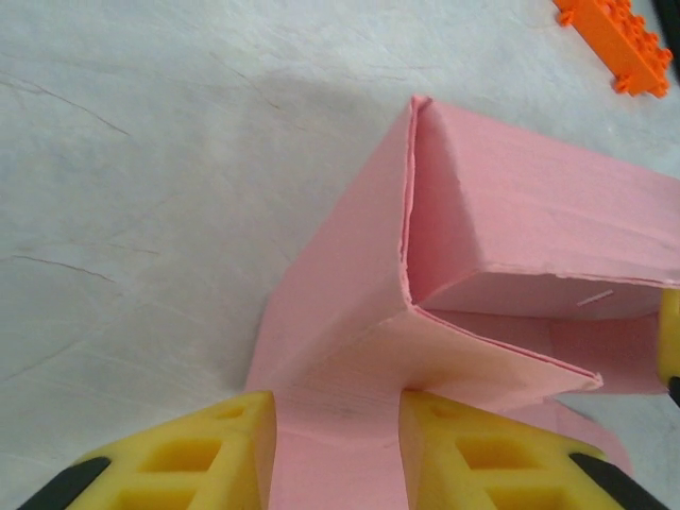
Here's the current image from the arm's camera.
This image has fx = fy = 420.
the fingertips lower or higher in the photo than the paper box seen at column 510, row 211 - lower
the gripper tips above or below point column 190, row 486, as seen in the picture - above
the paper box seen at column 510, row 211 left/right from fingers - 2.8 centimeters right
